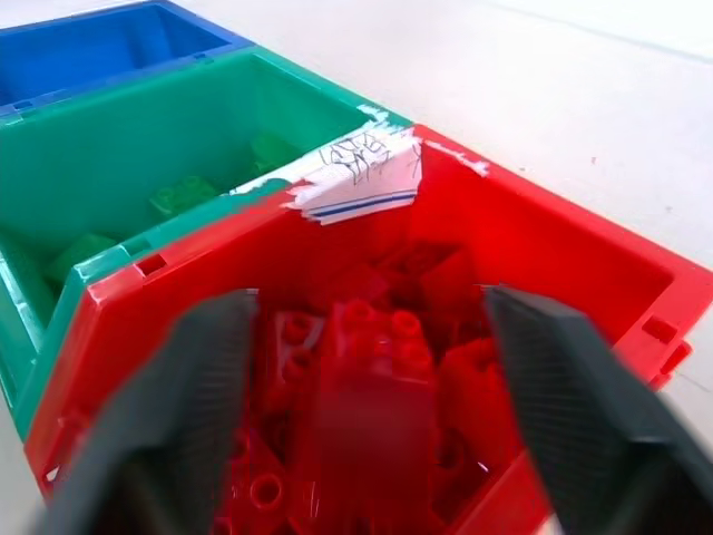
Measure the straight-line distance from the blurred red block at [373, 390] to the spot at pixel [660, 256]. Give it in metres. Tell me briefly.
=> Estimated: 0.095 m.
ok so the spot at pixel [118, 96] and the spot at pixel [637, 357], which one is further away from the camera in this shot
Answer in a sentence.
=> The spot at pixel [118, 96], it's more distant.
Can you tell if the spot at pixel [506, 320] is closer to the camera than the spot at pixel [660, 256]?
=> yes
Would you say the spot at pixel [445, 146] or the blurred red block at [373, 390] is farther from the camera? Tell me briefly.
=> The spot at pixel [445, 146].
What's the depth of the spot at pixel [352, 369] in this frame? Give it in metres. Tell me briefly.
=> About 0.123 m.
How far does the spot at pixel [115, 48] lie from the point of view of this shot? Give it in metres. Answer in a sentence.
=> Its depth is about 0.302 m.
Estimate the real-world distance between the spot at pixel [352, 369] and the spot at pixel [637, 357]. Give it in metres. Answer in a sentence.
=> I'd say 0.073 m.
